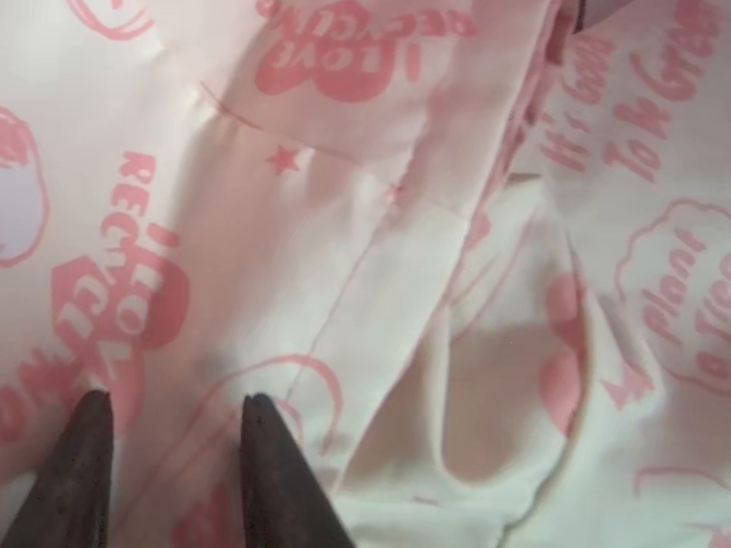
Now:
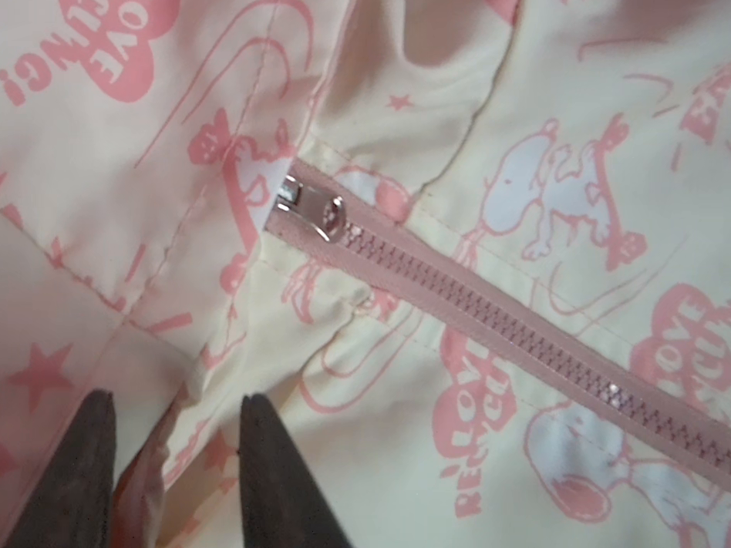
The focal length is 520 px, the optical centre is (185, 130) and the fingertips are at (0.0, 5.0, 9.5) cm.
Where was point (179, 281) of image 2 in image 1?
out of view
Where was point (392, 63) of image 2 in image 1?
[425, 463]
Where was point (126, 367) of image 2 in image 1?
out of view
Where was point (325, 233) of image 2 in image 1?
out of view
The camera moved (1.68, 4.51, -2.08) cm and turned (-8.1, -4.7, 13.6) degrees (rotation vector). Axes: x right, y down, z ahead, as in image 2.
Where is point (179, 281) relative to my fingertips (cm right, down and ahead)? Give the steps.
Same point in image 1: out of view, so can't triangulate
Estimated depth ≈ 10.7 cm
Right of the camera ≈ -0.1 cm
Down from the camera ≈ 2.9 cm
Offset = (right, down, depth) - fingertips = (-0.1, 2.9, 10.7) - (0.0, 5.0, 9.5) = (-0.1, -2.1, 1.2) cm
If I closed now, would that point be between the fingertips? no
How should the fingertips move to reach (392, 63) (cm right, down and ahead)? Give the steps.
Same point in image 1: (425, 463)
Lens distortion: small
Corrected for the turn = (425, 463) rotated by (8.1, 4.7, -13.6) degrees = (522, 314)
Shift in y = 314 - 63 = 251 px
Pixels from centre = 314 - 130 = 184 px
Depth = (focal length × move down - pixels from centre × move ahead) / shift = (520 × 4.51 - 184 × (-2.08)) / 251 = (2345.2 - (-382.72)) / 251 = 2727.92 / 251 = 10.9 cm
Right of the camera = (x - centre x) × depth / focal length = (392 - 185) × 10.9 / 520 = 4.3 cm
Down from the camera = (y - centre y) × depth / focal length = (63 - 130) × 10.9 / 520 = -1.4 cm
Offset = (right, down, depth) - fingertips = (4.3, -1.4, 10.9) - (0.0, 5.0, 9.5) = (4.3, -6.4, 1.4) cm
If I closed now, would that point be between the fingertips? no
